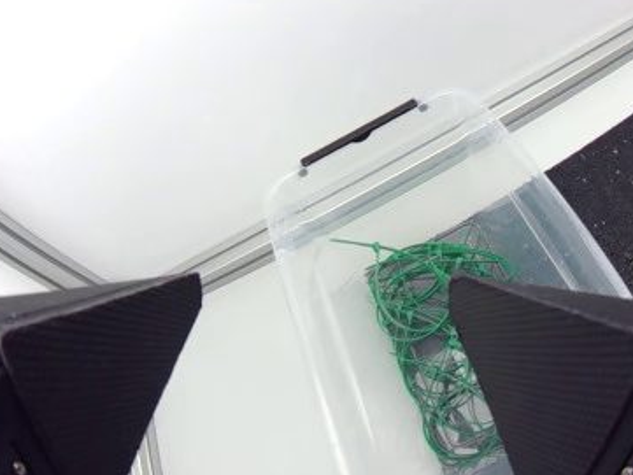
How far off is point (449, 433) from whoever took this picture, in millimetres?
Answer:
around 320 mm
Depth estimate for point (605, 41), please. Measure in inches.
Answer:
around 15.8 in
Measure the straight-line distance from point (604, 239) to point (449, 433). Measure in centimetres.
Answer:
around 24.9 cm
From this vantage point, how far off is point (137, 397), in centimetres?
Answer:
around 7.6 cm
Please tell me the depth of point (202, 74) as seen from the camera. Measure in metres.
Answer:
around 0.345 m
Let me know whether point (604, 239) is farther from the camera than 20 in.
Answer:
no
